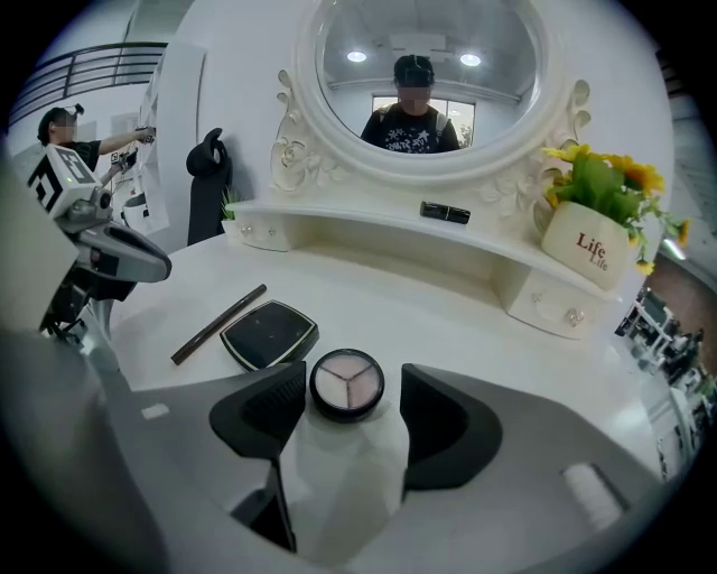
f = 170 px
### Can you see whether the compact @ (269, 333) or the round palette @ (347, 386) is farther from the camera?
Looks like the compact.

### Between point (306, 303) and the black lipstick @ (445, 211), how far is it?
It comes to 0.226 metres.

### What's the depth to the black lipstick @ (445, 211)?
The depth is 0.216 metres.

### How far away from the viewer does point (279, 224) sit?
It's 0.285 metres away.

